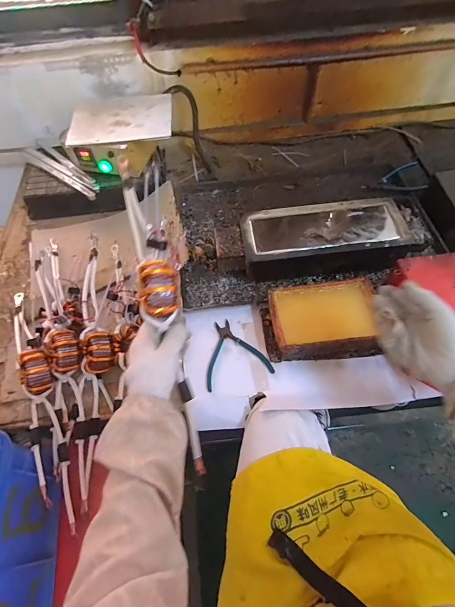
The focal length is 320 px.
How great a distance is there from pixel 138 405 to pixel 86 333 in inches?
11.85

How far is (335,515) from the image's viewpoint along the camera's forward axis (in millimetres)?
456

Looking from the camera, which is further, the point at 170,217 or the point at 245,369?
the point at 170,217

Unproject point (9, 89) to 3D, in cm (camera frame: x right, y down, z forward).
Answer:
(-57.1, -55.8, 88.2)

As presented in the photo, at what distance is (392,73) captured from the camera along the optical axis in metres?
0.94

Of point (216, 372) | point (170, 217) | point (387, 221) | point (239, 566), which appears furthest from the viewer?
point (170, 217)

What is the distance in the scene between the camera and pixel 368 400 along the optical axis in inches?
22.42

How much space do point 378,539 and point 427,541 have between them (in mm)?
72

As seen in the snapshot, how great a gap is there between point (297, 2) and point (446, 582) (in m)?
1.13

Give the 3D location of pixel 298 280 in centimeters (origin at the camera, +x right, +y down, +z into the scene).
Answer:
(15.5, -4.8, 70.8)

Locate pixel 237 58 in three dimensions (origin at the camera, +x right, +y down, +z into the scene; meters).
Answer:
(0.027, -0.636, 0.874)

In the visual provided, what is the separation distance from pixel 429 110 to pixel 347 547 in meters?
1.20

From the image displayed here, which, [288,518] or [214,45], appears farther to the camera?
[214,45]

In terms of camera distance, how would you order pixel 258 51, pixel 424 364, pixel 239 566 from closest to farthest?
pixel 424 364 → pixel 239 566 → pixel 258 51

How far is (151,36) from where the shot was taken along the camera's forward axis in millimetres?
835

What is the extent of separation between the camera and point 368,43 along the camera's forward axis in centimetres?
86.5

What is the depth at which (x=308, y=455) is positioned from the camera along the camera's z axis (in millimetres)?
493

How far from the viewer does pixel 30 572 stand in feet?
1.52

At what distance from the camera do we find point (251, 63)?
2.905ft

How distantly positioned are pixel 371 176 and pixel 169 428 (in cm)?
84.1

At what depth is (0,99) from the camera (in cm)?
89.9

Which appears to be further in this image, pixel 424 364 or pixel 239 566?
pixel 239 566

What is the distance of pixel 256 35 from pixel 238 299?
671mm
